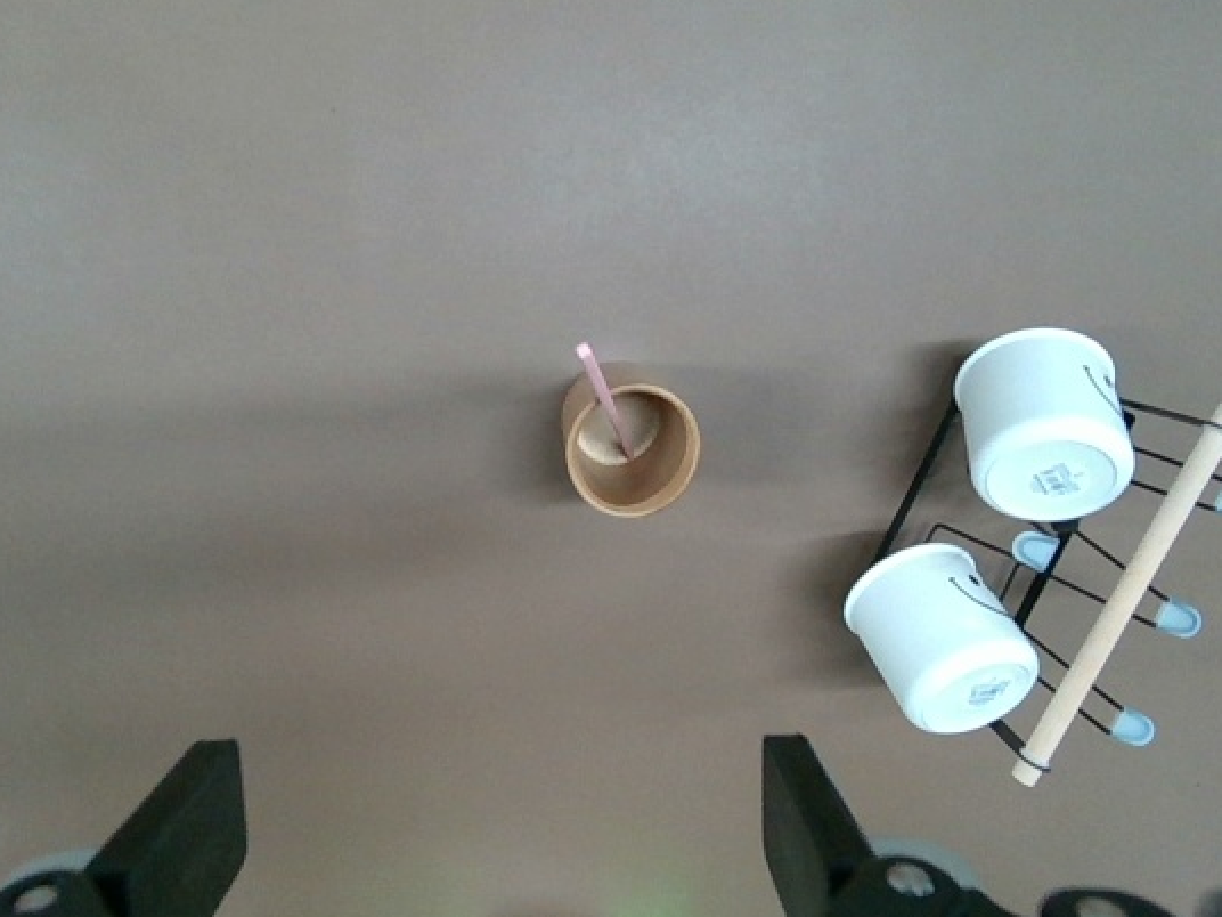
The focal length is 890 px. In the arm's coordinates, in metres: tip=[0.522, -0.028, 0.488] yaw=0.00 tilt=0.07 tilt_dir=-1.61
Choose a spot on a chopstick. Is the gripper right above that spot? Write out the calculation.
Chopstick: pixel (600, 391)
Going straight down, the gripper lands at: (543, 382)
Error right in the image ≈ 0.037 m
Error up in the image ≈ 0.006 m
Image right, in the arm's axes = (cos(yaw), sin(yaw)) = (cos(0.00), sin(0.00)) = (1.000, 0.000)
Image up, in the arm's axes = (-sin(yaw), cos(yaw)) = (0.000, 1.000)
Move = error right × image right + error up × image up = 0.037 × (1.000, 0.000) + 0.006 × (0.000, 1.000) = (0.037, 0.006) m
Goal = tip + move = (0.522, -0.028) + (0.037, 0.006) = (0.559, -0.022) m
Length of the move = √(0.037² + 0.006²) = 0.037 m
Lined up (within 0.02 m)? 0.037 ≥ 0.02, so no
